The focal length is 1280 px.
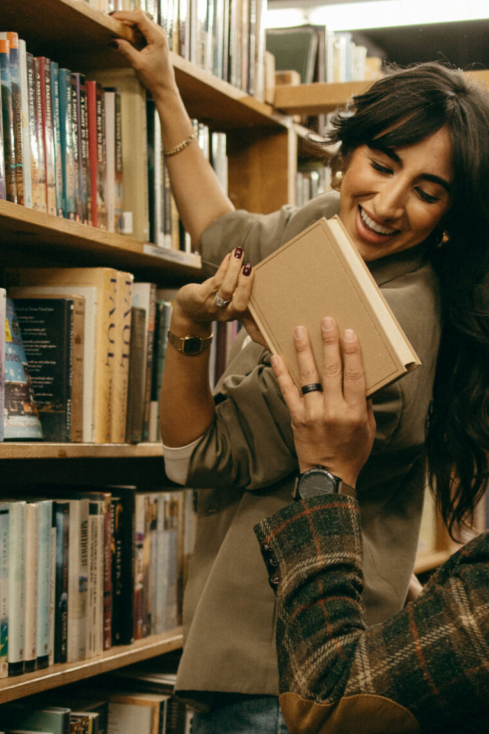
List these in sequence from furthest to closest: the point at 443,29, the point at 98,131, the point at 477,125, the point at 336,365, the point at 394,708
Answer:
the point at 443,29, the point at 98,131, the point at 477,125, the point at 336,365, the point at 394,708

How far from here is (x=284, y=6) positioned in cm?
496

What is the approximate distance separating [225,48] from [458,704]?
1.59 metres

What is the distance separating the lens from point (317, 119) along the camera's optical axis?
2.85 m

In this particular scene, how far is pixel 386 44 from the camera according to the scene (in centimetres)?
804

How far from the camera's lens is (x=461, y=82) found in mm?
1625

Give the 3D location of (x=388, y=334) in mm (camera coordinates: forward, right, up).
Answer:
(1322, 149, 34)

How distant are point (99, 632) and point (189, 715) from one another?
0.30 meters

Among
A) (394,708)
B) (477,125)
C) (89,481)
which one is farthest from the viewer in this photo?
(89,481)

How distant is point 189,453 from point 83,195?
56 centimetres

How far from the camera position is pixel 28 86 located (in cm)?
183

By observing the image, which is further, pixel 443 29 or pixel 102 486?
pixel 443 29

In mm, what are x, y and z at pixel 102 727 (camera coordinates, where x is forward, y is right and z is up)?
(2046, -229, -579)

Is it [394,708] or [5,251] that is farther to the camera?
[5,251]

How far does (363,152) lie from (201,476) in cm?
45

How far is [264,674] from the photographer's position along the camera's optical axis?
1605mm

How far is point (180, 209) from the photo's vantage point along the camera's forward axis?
1973 mm

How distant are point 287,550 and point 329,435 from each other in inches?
5.1

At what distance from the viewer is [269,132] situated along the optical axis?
259 centimetres

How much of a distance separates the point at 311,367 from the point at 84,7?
0.81m

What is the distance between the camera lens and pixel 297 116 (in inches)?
104

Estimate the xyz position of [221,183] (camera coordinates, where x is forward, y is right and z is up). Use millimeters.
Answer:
(2436, -40, 337)
